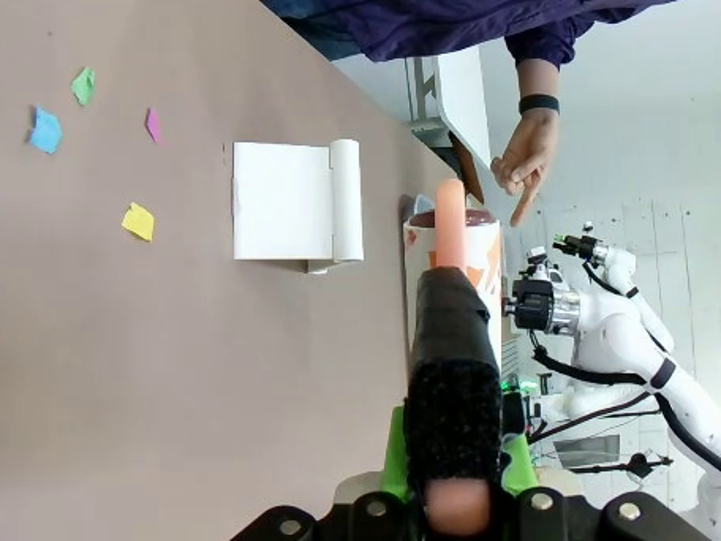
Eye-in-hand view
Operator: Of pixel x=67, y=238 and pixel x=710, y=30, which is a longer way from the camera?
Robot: Pixel x=710, y=30
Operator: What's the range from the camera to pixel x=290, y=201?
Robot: 48.9 centimetres
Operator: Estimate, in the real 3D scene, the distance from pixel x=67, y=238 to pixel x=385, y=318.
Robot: 52.5 centimetres
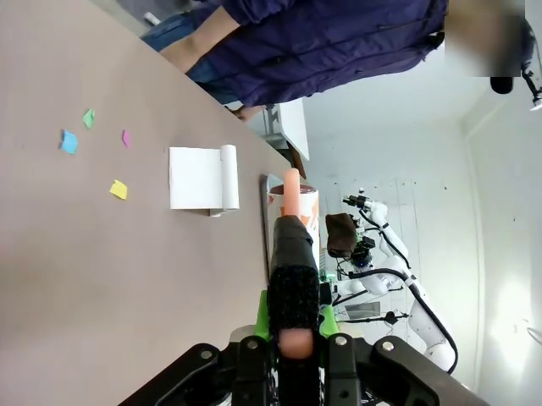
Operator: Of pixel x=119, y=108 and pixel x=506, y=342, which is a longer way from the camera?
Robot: Pixel x=506, y=342
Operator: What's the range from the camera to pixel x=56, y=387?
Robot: 21.4 centimetres
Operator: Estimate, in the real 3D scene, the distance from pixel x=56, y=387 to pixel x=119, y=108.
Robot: 34.8 centimetres
